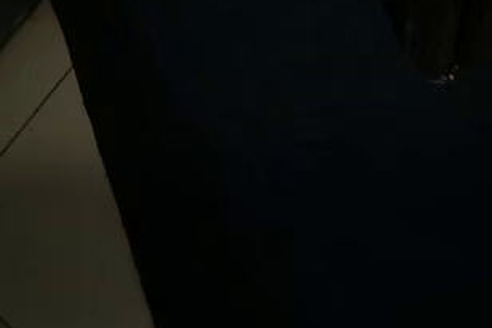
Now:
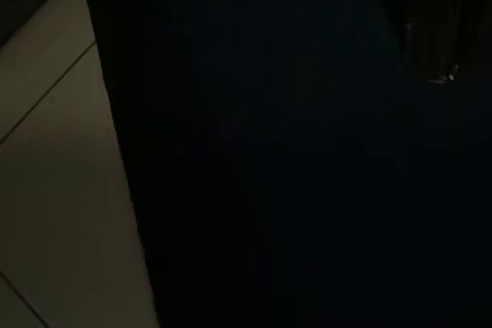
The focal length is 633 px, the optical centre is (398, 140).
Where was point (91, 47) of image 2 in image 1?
[69, 72]
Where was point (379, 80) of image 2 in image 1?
[366, 86]
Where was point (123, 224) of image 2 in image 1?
[117, 251]
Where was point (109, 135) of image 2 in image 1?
[94, 161]
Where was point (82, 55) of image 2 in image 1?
[60, 81]
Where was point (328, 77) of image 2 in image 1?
[314, 86]
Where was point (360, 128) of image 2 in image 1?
[351, 136]
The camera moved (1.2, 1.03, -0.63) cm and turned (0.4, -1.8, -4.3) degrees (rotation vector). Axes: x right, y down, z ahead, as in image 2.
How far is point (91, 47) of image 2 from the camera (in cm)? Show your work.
In image 1: (69, 72)
Lens distortion: small
Corrected for the turn = (69, 72) rotated by (-0.4, 1.8, 4.3) degrees = (100, 54)
Disparity in x = 100 - 91 = 9 px, too small to triangulate
Depth by eye ~ 77.6 cm
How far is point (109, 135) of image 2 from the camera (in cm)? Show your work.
In image 1: (94, 161)
Lens distortion: small
Corrected for the turn = (94, 161) rotated by (-0.4, 1.8, 4.3) degrees = (117, 143)
Disparity in x = 117 - 109 = 8 px, too small to triangulate
Depth by eye ~ 75.2 cm
